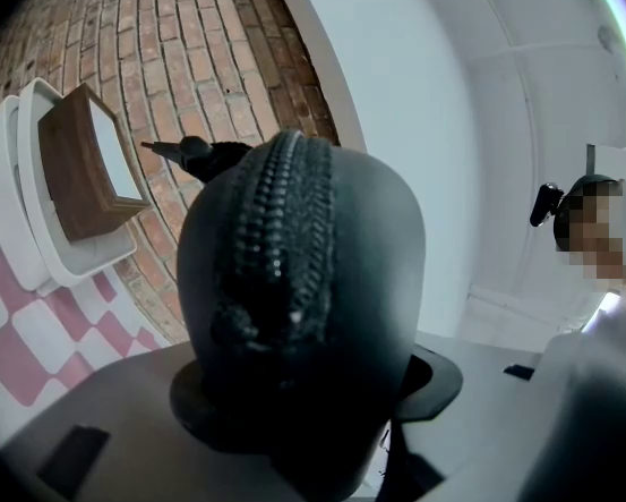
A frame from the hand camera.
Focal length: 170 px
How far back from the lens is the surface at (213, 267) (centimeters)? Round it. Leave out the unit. 7
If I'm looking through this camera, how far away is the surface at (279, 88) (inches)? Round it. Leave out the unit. 14
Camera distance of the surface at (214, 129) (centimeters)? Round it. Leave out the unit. 32
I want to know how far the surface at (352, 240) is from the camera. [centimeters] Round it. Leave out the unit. 7
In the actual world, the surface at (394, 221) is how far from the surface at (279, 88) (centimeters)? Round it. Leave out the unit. 53
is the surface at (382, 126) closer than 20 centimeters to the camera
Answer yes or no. No
